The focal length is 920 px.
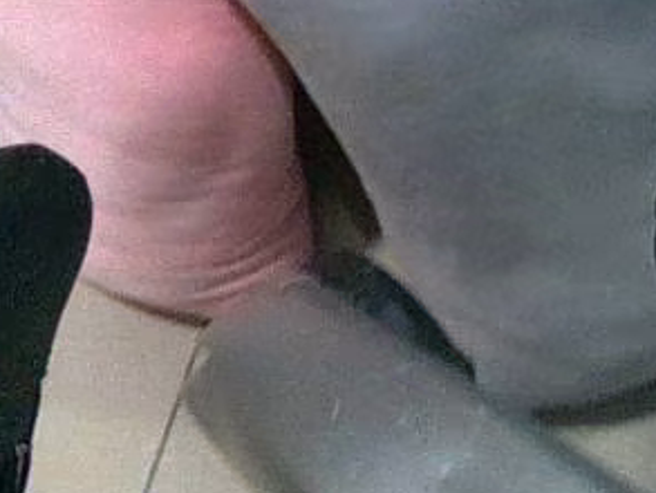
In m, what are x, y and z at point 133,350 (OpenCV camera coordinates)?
(-0.145, 0.076, 0.685)

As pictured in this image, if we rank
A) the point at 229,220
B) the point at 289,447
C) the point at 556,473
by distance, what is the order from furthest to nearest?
the point at 229,220, the point at 289,447, the point at 556,473

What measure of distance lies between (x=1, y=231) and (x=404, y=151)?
1.211ft

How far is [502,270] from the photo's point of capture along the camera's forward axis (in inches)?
18.99

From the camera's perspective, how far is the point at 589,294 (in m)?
0.479

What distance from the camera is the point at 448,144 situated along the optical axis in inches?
16.62

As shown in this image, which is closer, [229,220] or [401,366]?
[401,366]

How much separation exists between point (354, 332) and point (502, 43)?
16.7cm

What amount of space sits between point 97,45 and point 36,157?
0.388m

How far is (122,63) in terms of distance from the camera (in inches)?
18.12

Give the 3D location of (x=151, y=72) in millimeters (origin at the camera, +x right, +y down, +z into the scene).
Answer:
(-91, -89, 459)

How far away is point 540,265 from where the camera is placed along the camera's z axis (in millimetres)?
471

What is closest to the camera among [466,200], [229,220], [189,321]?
[466,200]

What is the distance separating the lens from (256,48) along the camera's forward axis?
1.493 ft

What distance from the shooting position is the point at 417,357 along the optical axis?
0.251 meters

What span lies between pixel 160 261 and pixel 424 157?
228mm

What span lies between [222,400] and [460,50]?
18.2 cm

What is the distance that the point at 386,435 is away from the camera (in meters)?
0.226

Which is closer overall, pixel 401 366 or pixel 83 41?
pixel 401 366

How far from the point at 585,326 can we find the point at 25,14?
345 millimetres

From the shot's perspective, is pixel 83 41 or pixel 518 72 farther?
pixel 83 41

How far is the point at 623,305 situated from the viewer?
1.585ft

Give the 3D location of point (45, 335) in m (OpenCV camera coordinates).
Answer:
(-0.028, 0.009, 0.090)
